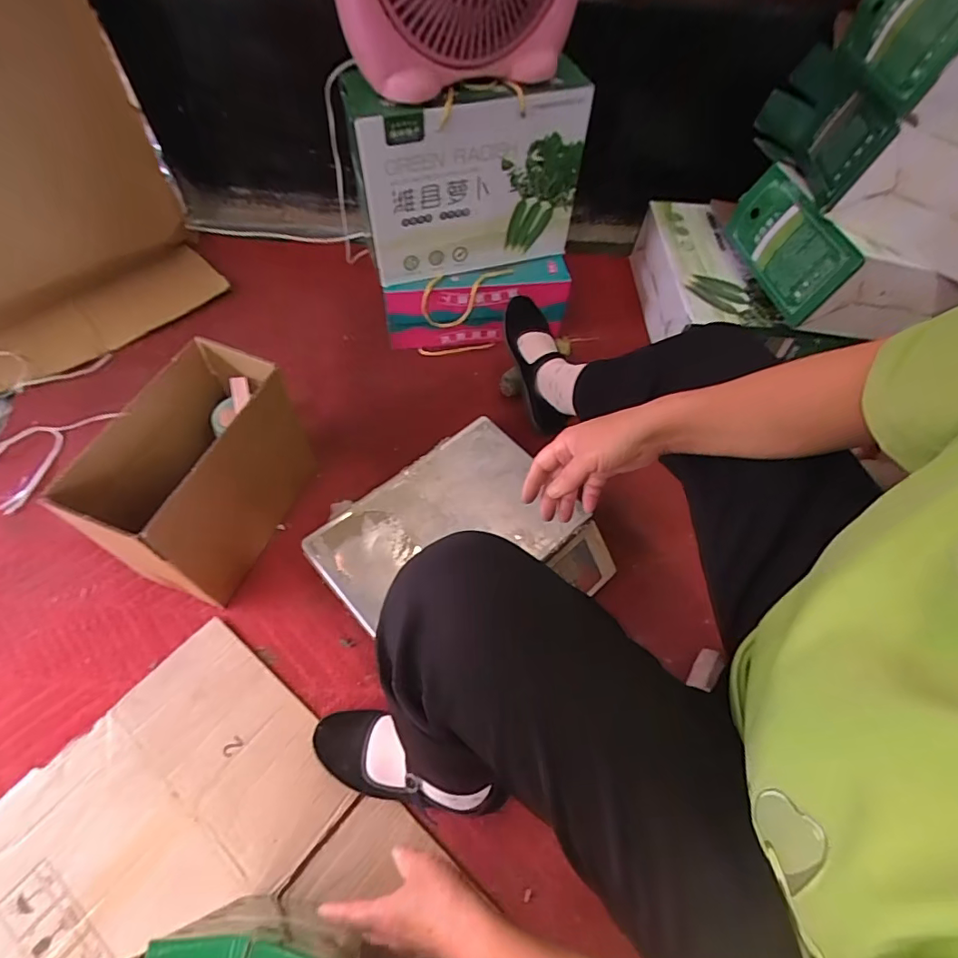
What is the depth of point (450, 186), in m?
0.765
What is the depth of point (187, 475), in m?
0.608
